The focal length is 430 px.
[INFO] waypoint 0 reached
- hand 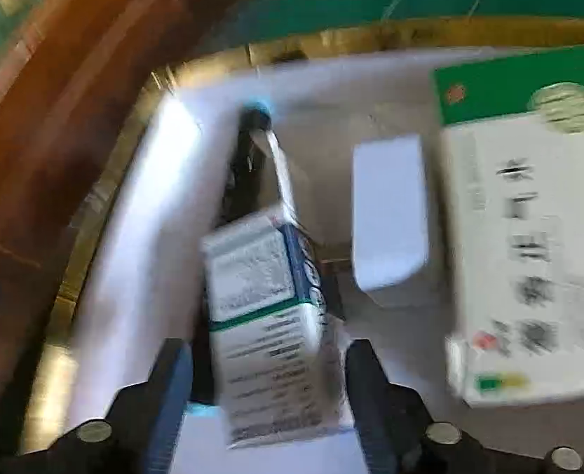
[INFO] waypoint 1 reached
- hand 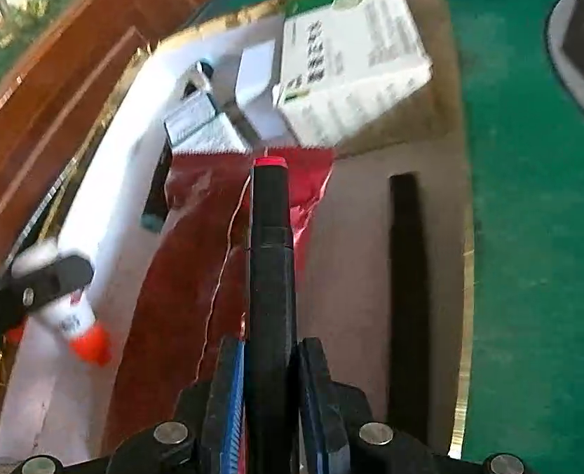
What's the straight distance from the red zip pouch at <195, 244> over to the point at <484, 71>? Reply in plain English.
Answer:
In the real scene, the red zip pouch at <195, 244> and the point at <484, 71> are separated by 6.9in, point to point.
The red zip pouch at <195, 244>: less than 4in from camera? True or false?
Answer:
false
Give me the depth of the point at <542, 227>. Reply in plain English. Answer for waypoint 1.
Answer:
From where the picture was taken, the point at <542, 227> is about 6.1in away.
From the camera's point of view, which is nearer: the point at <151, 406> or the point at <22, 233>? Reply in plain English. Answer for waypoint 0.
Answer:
Of the point at <151, 406> and the point at <22, 233>, the camera is closer to the point at <151, 406>.
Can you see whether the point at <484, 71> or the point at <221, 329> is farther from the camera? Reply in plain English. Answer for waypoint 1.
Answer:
Comparing how far the point at <484, 71> and the point at <221, 329> are from the camera, the farther is the point at <484, 71>.
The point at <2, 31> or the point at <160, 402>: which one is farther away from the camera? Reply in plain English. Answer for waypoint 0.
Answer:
Of the point at <2, 31> and the point at <160, 402>, the more remote from the camera is the point at <2, 31>.
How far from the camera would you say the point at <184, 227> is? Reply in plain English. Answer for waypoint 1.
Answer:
Looking through the camera, the point at <184, 227> is about 7.1in away.
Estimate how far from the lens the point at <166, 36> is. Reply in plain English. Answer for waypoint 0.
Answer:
The camera sees the point at <166, 36> at a depth of 35.6in.
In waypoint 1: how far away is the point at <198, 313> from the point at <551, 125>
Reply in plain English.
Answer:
The vector from the point at <551, 125> to the point at <198, 313> has a length of 7.1in.
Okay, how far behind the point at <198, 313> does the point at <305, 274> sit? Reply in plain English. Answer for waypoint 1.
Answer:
The distance from the camera to the point at <305, 274> exceeds that to the point at <198, 313> by 1.2in.
